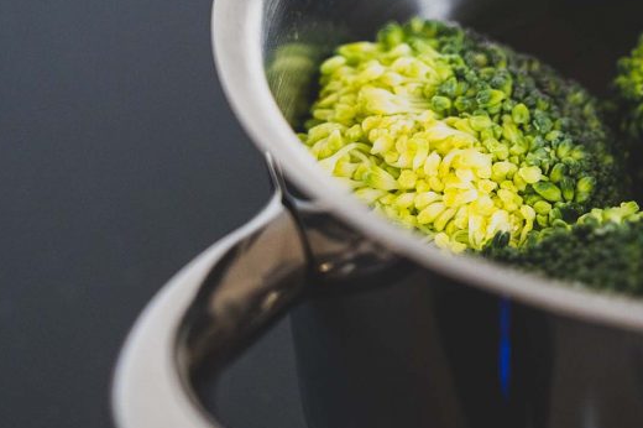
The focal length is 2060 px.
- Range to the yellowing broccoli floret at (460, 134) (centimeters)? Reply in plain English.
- Along the camera's viewing axis, the yellowing broccoli floret at (460, 134) is 29.7 cm out.
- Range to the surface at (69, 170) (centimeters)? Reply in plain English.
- The z-distance from the camera to the surface at (69, 170) is 38.5 cm.
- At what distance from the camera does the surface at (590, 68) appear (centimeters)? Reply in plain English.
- The distance between the lens and the surface at (590, 68) is 35.7 cm.
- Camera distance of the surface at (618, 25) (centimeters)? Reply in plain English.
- Relative to the camera, the surface at (618, 25) sits at a depth of 35.7 cm.
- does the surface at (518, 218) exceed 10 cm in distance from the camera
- yes
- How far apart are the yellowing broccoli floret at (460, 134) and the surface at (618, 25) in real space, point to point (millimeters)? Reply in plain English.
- The 3D distance between the yellowing broccoli floret at (460, 134) and the surface at (618, 25) comes to 69 mm.
